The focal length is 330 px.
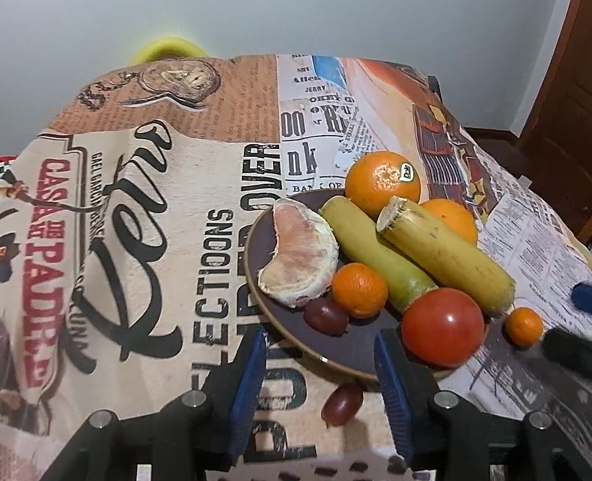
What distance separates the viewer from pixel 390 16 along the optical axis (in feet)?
3.678

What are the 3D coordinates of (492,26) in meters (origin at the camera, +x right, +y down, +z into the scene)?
(1.018, -1.177, 1.216)

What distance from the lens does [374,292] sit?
197mm

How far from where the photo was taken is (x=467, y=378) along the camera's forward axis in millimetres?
187

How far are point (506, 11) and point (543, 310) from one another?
1.838m

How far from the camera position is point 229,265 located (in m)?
0.242

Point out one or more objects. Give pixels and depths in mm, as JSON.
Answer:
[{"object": "peeled pomelo segment", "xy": [299, 252], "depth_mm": 225}, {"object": "dark grape", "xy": [326, 317], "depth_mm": 195}, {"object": "red tomato", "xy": [442, 327], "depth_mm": 161}, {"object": "small tangerine", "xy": [524, 327], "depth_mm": 203}, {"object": "printed newspaper-style cloth", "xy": [136, 209], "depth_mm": 263}, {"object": "dark plate", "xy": [358, 355], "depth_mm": 184}]

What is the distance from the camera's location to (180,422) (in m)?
0.067

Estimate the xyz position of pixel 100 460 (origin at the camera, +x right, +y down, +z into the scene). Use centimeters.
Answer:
(-4.6, 4.8, 5.1)

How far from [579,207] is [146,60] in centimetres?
235.0

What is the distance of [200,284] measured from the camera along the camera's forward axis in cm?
22.9

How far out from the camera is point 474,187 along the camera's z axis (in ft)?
1.180

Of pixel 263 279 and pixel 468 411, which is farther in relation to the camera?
pixel 263 279

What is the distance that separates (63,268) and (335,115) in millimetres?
367

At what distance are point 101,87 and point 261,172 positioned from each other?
0.293 metres

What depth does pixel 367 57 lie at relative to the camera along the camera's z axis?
1.257 metres

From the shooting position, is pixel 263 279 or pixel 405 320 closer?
pixel 405 320

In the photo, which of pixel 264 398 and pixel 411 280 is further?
pixel 411 280
